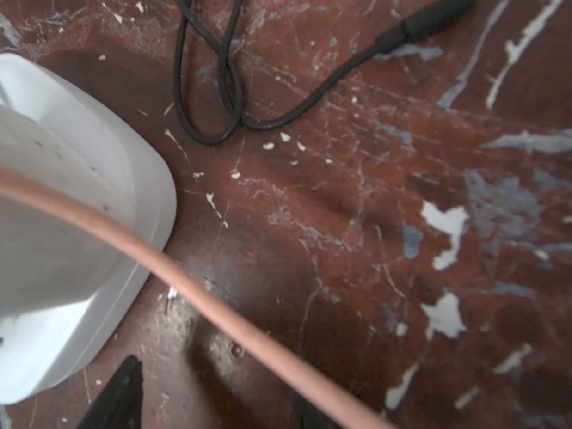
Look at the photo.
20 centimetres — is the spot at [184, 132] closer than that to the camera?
Yes.

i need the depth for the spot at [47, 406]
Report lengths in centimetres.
Approximately 11.7 centimetres.

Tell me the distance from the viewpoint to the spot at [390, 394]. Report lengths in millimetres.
Approximately 101 millimetres.

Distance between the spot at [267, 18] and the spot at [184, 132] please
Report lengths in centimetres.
Approximately 4.9 centimetres.

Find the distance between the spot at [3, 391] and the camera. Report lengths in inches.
Approximately 3.4 inches.

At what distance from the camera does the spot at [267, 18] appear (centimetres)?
Approximately 10.9 centimetres.

